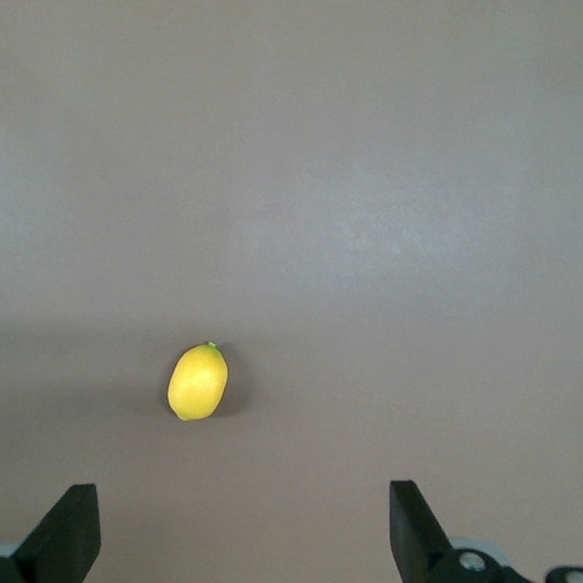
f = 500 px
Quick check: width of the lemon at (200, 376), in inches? 2.4 inches
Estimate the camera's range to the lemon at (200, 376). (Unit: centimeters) 54.0 centimeters
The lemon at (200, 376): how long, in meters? 0.092 meters
